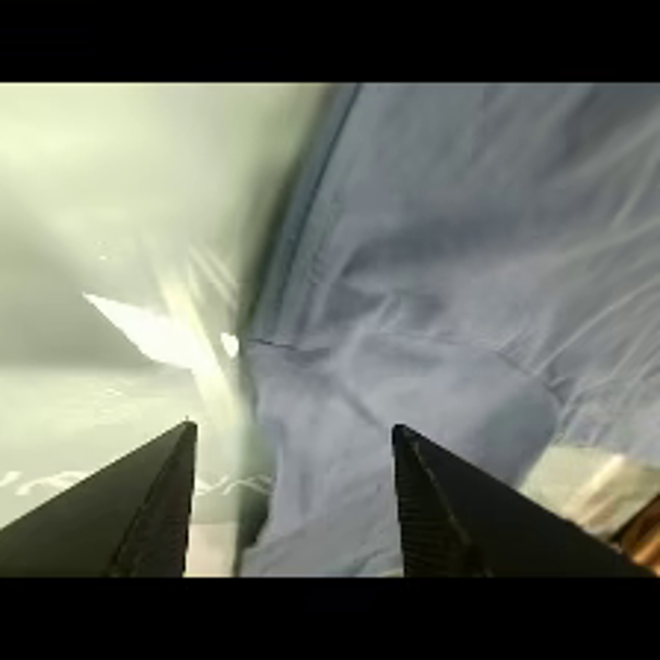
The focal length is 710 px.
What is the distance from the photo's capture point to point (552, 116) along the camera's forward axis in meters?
0.201

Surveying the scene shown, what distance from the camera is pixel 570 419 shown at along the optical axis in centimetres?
40.0

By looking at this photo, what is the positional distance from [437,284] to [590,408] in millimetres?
223

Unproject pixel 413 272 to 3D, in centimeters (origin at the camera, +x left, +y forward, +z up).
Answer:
(-3.2, 21.6, 2.1)

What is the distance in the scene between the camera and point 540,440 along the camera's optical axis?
0.399 m

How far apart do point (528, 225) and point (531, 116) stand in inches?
1.83

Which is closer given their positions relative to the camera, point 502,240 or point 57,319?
point 57,319

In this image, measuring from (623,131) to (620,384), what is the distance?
0.699 feet

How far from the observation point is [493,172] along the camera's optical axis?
0.670 ft

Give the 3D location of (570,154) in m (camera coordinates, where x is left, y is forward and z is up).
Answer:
(-0.081, 0.219, 0.058)

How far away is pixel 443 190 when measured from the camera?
198 mm

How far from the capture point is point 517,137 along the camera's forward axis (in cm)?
19.9

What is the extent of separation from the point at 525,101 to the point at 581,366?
0.193 meters

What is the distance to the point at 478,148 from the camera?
0.634 ft

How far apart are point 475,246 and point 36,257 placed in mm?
134

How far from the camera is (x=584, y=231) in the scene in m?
0.255

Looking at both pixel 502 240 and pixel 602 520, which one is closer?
pixel 502 240

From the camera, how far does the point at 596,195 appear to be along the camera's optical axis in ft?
0.795

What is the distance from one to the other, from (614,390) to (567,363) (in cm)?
8.6

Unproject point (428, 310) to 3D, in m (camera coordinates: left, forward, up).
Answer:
(-0.040, 0.235, 0.010)

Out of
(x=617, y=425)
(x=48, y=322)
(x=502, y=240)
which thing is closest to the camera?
(x=48, y=322)

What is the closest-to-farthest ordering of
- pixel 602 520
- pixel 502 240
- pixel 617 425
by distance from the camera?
pixel 502 240, pixel 617 425, pixel 602 520
